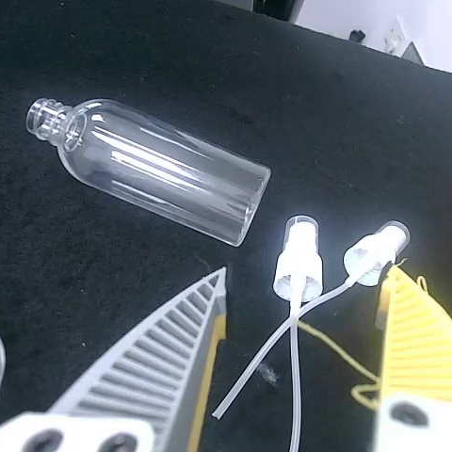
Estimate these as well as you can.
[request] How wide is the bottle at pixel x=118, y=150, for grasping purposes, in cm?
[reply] 4.5
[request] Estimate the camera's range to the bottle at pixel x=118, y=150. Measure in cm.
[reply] 20.6
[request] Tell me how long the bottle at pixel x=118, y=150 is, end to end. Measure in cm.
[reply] 12.2
